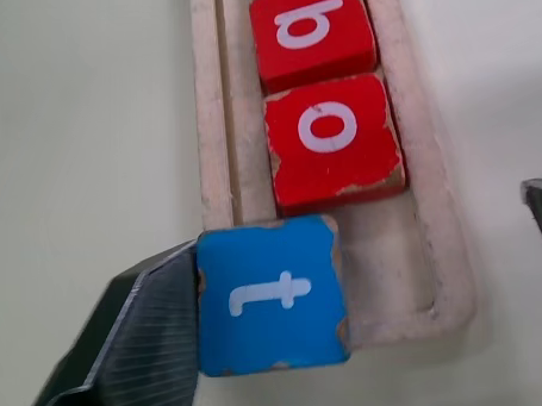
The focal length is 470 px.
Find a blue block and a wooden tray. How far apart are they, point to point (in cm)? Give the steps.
Blue block: at (273, 312), depth ≈ 9.6 cm
Wooden tray: at (409, 282), depth ≈ 10.3 cm
Gap across the image ≈ 2.9 cm
Depth gap = 10.3 − 9.6 = 0.7 cm
Distance = √(gap across the image² + depth gap²) = √(2.9² + 0.7²) = 3.0 cm
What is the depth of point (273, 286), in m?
0.097
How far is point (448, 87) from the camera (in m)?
0.124
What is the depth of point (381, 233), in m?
0.109
